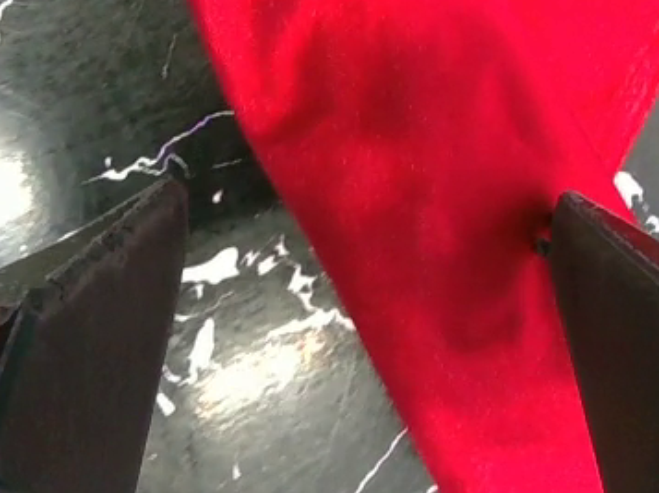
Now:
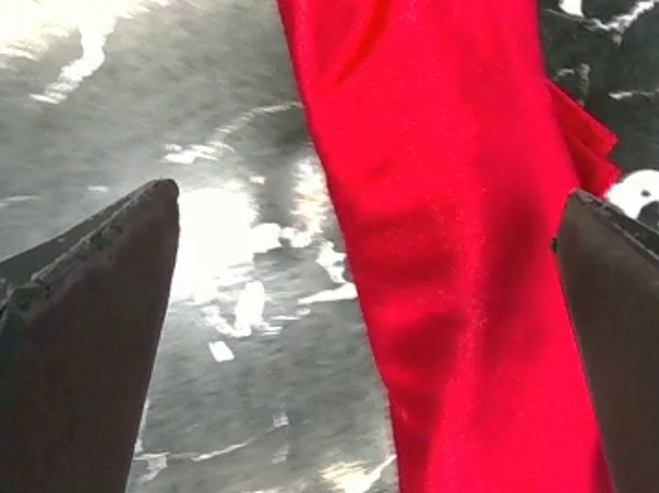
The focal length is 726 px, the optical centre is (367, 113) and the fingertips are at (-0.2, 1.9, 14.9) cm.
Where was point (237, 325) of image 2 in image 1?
[183, 372]
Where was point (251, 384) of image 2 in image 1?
[199, 438]
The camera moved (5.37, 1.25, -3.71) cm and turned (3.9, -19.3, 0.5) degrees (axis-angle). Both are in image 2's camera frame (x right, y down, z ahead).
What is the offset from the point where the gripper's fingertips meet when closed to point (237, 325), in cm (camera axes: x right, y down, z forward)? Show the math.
Same point in image 1: (183, 372)
Lens distortion: small
Corrected for the turn = (183, 372) rotated by (-3.9, 19.3, -0.5) degrees = (433, 422)
Shift in x = 433 - 237 = 196 px
Pixels from centre = 433 - 367 = 66 px
Depth = (focal length * move right - pixels from centre * move ahead) / shift = (726 * 5.37 - 66 * (-3.71)) / 196 = (3898.62 - (-244.86)) / 196 = 4143.48 / 196 = 21.1 cm
Right of the camera = (x - centre x) * depth / focal length = (237 - 367) * 21.1 / 726 = -3.8 cm
Down from the camera = (y - centre y) * depth / focal length = (325 - 113) * 21.1 / 726 = 6.2 cm
Offset = (right, down, depth) - fingertips = (-3.8, 6.2, 21.1) - (-0.2, 1.9, 14.9) = (-3.6, 4.3, 6.2) cm
Between the fingers? no
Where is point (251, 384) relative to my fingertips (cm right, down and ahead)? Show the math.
Same point in image 1: (199, 438)
Lens distortion: small
Corrected for the turn = (199, 438) rotated by (-3.9, 19.3, -0.5) degrees = (449, 493)
Shift in x = 449 - 251 = 198 px
Pixels from centre = 449 - 367 = 82 px
Depth = (focal length * move right - pixels from centre * move ahead) / shift = (726 * 5.37 - 82 * (-3.71)) / 198 = (3898.62 - (-304.22)) / 198 = 4202.84 / 198 = 21.2 cm
Right of the camera = (x - centre x) * depth / focal length = (251 - 367) * 21.2 / 726 = -3.4 cm
Down from the camera = (y - centre y) * depth / focal length = (384 - 113) * 21.2 / 726 = 7.9 cm
Offset = (right, down, depth) - fingertips = (-3.4, 7.9, 21.2) - (-0.2, 1.9, 14.9) = (-3.2, 6.0, 6.3) cm
Between the fingers? no
